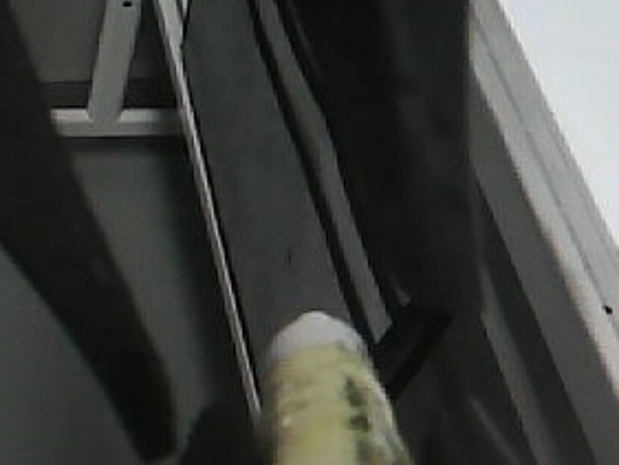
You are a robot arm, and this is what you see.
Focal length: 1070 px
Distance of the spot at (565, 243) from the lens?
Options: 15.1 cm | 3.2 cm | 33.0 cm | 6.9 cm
33.0 cm
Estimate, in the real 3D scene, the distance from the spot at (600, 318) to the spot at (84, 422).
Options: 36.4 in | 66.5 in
36.4 in
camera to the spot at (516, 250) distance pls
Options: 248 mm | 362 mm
362 mm
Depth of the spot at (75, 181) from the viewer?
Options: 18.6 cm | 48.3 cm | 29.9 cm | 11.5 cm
11.5 cm
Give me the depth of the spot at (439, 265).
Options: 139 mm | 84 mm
139 mm
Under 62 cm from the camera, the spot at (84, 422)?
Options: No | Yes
No
